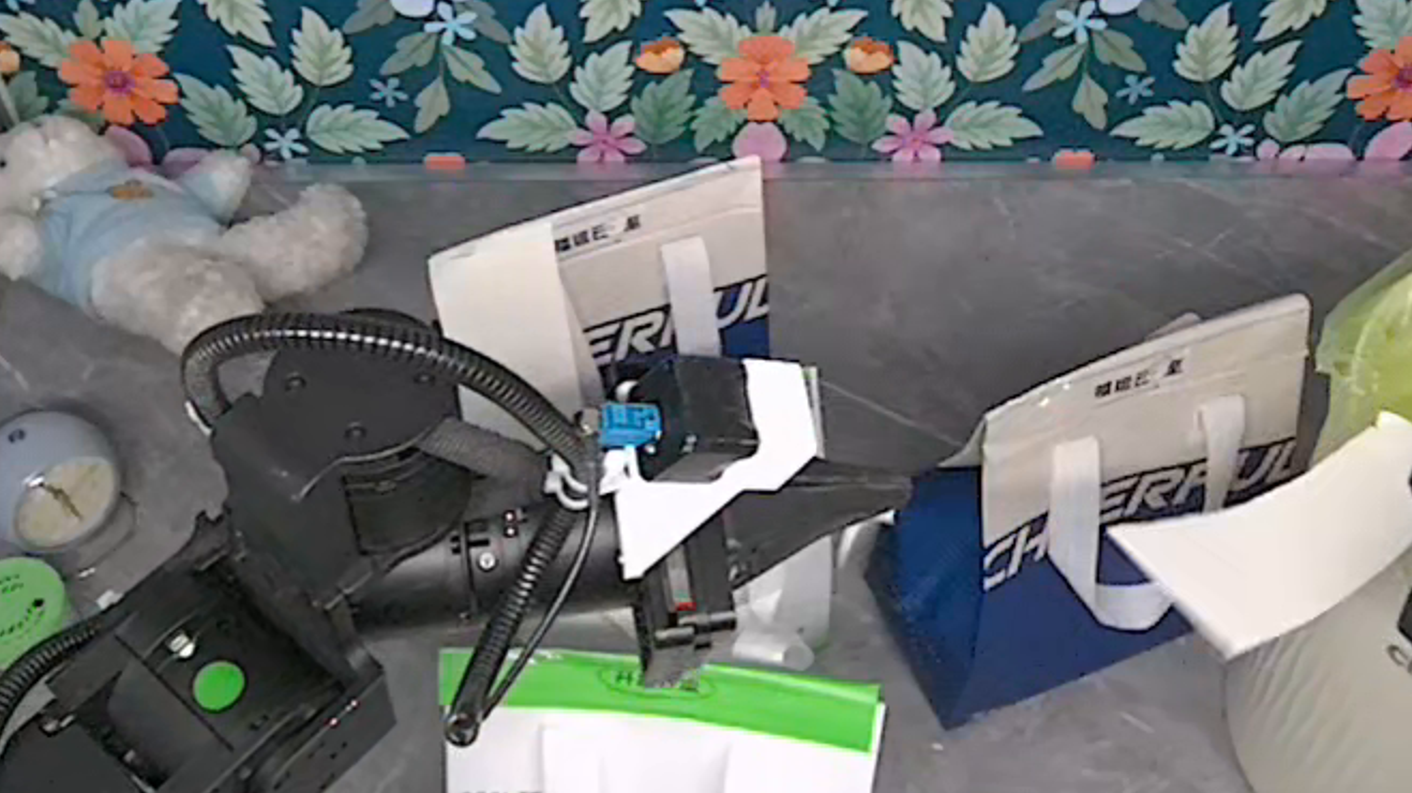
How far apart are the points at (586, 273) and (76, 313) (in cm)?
43.1
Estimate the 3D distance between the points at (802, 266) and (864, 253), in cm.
4.8
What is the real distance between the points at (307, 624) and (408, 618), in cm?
3.3
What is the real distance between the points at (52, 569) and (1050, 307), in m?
0.70
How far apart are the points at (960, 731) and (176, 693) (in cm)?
57.9
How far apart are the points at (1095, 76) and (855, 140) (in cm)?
18.9
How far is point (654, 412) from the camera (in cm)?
45.5
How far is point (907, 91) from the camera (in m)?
1.21
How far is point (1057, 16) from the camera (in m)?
1.16
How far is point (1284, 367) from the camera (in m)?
0.81
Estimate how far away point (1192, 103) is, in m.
1.22
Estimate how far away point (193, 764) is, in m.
0.46
